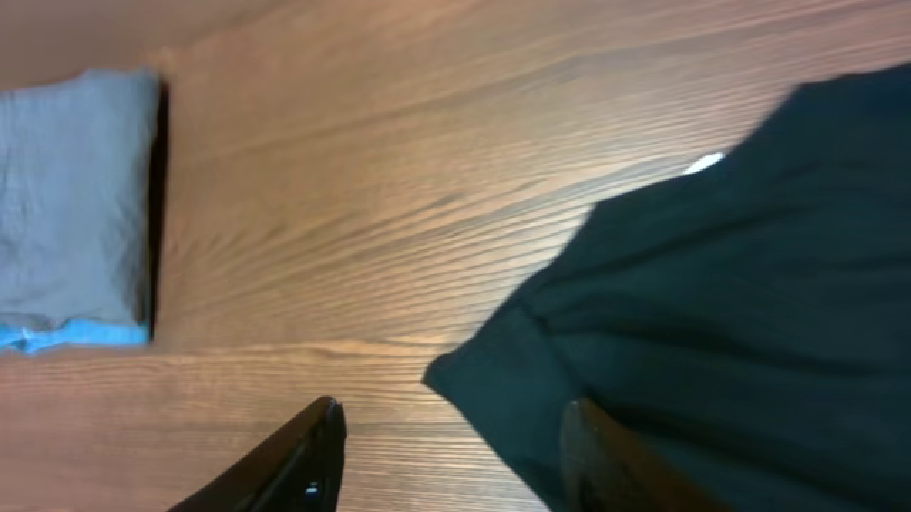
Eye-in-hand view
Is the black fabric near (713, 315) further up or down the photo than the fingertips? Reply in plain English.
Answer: The black fabric near (713, 315) is further up in the photo.
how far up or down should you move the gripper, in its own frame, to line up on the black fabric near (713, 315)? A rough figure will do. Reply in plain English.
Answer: You'd move 104 mm down.
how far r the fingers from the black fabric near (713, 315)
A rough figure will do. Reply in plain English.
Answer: approx 297 mm
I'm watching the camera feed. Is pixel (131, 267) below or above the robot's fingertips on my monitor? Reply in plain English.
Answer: Pixel (131, 267) appears above the robot's fingertips in the picture.
